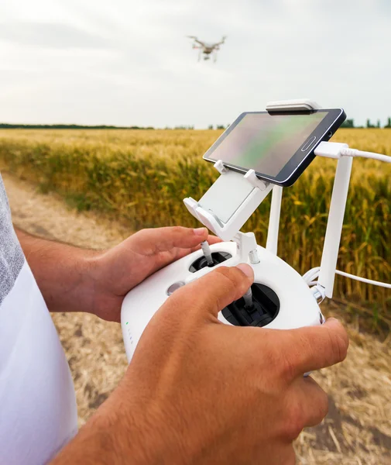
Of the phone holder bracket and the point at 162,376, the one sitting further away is the phone holder bracket.
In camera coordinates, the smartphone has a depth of 363 millimeters.
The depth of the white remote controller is 361 millimeters.
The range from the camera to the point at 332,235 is 362 millimeters.
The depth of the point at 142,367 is 266 millimeters.
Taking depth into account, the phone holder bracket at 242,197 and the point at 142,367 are 155 millimeters apart.
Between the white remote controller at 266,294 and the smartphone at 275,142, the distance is 123 millimeters.
